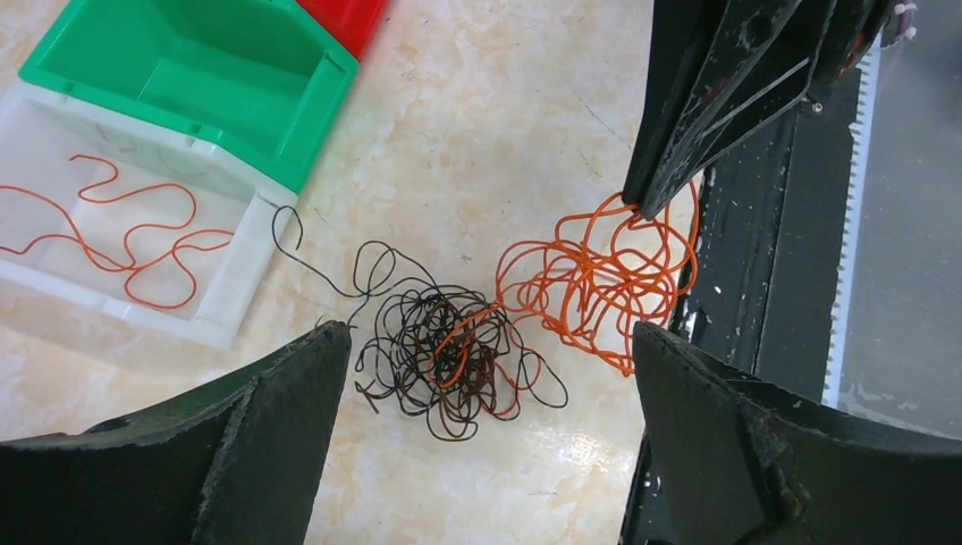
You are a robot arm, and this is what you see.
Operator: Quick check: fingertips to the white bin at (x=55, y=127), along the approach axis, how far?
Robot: 211 millimeters
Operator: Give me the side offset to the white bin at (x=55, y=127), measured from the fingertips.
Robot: left: 301 millimeters
